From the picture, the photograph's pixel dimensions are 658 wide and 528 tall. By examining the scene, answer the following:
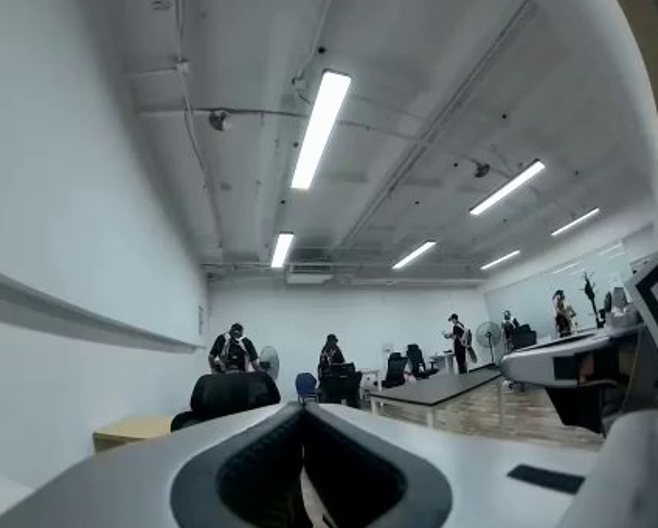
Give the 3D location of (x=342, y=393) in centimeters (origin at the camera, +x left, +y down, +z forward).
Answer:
(-19.4, 157.9, 261.1)

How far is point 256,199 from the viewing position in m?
3.089

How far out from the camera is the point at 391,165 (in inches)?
119.60

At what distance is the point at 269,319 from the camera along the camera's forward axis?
4.712m

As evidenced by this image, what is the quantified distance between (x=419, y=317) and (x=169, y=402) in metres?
5.705

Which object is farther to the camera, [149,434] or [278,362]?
[278,362]

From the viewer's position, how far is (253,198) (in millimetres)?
3049

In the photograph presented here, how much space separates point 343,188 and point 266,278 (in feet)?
8.962

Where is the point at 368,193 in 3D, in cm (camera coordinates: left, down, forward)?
(-60.3, -106.6, 351.7)

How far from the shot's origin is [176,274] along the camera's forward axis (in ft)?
8.226

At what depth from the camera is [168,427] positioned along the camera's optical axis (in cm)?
114.5

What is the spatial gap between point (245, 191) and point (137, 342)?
2204 mm

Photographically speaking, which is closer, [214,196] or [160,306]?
[160,306]

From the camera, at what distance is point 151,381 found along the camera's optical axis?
1.721 metres

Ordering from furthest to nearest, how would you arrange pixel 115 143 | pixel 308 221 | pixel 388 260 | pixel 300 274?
pixel 388 260 → pixel 300 274 → pixel 308 221 → pixel 115 143

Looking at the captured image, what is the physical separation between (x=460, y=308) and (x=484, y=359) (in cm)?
165.8

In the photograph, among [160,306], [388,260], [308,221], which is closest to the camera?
[160,306]

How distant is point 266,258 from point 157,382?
2.953m

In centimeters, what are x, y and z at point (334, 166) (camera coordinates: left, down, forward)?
(-8.5, -124.1, 293.2)

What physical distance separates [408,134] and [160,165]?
2.731m

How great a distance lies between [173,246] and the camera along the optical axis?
2.424 metres

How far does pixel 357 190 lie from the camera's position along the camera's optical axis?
3.418 meters

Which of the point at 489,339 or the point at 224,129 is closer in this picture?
the point at 224,129
